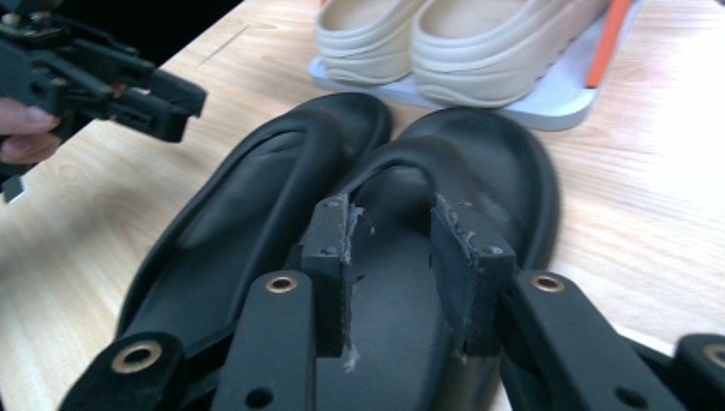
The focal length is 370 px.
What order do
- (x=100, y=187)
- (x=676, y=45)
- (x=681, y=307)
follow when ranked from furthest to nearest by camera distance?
(x=100, y=187) → (x=676, y=45) → (x=681, y=307)

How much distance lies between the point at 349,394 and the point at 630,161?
7.82 inches

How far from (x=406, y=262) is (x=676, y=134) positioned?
17.5cm

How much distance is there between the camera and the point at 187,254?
0.233 m

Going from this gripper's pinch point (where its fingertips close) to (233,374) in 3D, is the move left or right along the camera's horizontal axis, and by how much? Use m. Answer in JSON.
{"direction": "left", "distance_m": 0.026}

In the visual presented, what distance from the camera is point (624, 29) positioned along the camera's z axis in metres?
0.271

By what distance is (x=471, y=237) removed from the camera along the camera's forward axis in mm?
79

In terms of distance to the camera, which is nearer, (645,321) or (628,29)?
(645,321)

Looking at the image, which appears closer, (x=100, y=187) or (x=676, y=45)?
(x=676, y=45)

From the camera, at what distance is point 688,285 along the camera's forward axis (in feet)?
0.549

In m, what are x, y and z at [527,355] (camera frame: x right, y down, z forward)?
(0.029, 0.026, 0.065)

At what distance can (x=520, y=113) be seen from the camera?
0.796 ft

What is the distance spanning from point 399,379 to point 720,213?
17.6cm

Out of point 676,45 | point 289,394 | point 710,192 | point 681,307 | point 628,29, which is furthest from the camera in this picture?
point 628,29

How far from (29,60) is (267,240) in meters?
0.164

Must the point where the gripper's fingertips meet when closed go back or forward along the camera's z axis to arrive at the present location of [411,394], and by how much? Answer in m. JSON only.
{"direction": "forward", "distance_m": 0.039}

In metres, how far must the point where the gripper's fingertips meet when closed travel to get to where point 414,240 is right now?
0.091

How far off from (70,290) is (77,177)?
5.99 inches

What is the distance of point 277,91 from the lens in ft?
1.206

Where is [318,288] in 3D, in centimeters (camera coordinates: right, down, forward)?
(-0.9, 1.7, 7.6)

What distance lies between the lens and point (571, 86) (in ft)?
0.795

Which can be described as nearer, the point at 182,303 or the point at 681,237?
the point at 681,237

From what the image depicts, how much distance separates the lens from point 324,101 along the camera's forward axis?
0.300 m

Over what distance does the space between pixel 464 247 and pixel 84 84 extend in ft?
0.782

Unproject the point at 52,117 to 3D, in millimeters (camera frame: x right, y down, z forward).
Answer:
(-186, -53, 222)

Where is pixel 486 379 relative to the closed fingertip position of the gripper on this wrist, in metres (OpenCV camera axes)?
(0.045, 0.068, 0.046)

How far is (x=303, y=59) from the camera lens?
391mm
